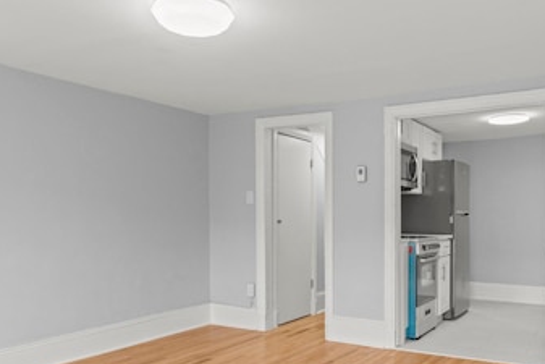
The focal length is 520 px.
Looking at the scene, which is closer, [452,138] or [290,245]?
[290,245]

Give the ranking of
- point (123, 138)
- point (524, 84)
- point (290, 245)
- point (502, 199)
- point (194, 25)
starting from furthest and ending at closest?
point (502, 199) > point (290, 245) > point (123, 138) > point (524, 84) > point (194, 25)

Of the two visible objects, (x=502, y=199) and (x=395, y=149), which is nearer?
(x=395, y=149)

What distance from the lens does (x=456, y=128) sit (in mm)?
6458

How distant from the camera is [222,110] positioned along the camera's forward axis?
5511 mm

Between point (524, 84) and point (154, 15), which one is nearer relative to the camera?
point (154, 15)

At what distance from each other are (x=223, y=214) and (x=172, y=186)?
2.14 feet

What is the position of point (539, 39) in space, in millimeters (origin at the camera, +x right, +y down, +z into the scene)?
(1633, -865, 3133)

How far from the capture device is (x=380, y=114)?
4.67 metres

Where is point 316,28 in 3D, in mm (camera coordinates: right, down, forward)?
(263, -879, 3090)

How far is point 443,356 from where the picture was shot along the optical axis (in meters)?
4.12

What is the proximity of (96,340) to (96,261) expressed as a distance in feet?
2.19

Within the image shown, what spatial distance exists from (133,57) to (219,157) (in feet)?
6.73

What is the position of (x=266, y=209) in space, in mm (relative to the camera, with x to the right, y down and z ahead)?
(-51, 289, 5330)

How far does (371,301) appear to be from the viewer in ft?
15.1

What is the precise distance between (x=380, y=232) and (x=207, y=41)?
88.3 inches

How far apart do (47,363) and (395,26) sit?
138 inches

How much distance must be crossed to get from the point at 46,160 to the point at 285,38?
217 cm

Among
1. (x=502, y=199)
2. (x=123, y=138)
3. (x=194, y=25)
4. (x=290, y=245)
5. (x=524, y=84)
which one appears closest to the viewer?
(x=194, y=25)

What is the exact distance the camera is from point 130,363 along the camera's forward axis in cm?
417

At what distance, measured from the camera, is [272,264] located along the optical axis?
5.39 m

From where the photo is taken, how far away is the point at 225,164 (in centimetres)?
564

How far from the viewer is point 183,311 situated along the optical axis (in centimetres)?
530
